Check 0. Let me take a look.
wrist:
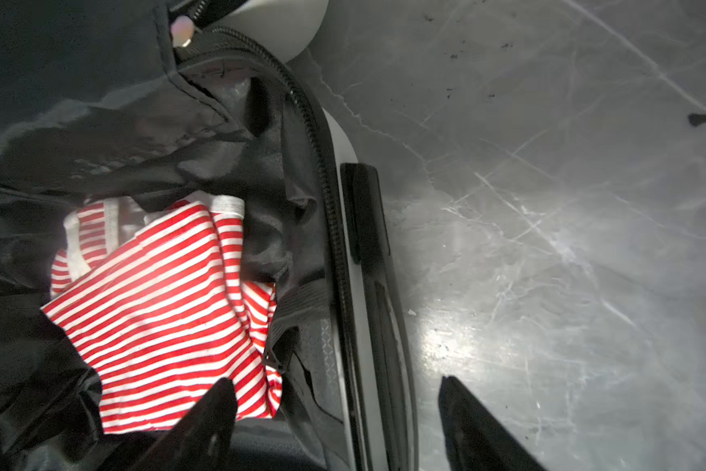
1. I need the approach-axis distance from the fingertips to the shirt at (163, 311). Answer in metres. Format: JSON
{"answer_m": 0.099}
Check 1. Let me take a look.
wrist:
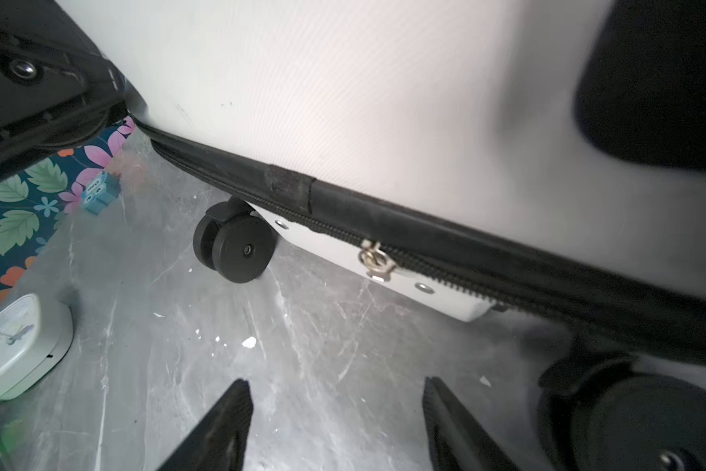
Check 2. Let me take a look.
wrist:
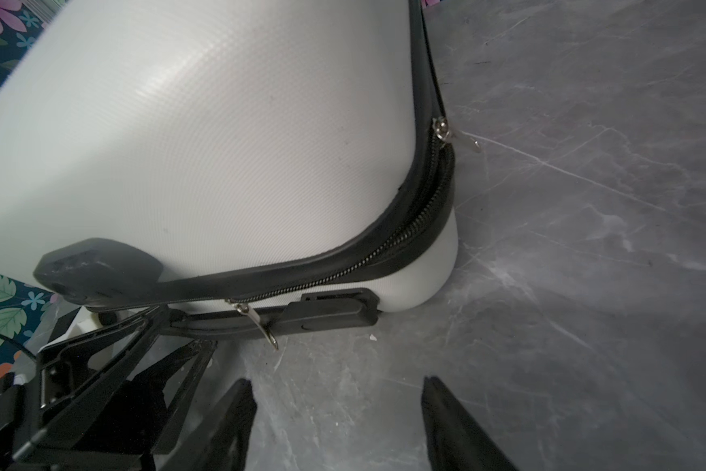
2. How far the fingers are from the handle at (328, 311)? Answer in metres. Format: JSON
{"answer_m": 0.055}
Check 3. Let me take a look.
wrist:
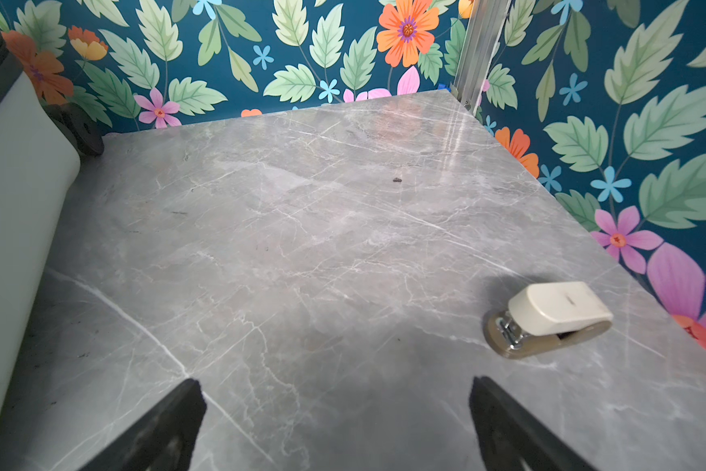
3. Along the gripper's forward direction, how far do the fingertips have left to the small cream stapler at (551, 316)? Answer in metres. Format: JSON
{"answer_m": 0.046}
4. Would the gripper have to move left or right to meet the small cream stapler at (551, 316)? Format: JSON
{"answer": "right"}
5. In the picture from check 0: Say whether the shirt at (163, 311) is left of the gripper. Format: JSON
{"answer": true}
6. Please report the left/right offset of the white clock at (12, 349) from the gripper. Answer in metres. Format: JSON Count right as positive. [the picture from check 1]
{"right_m": -0.335}
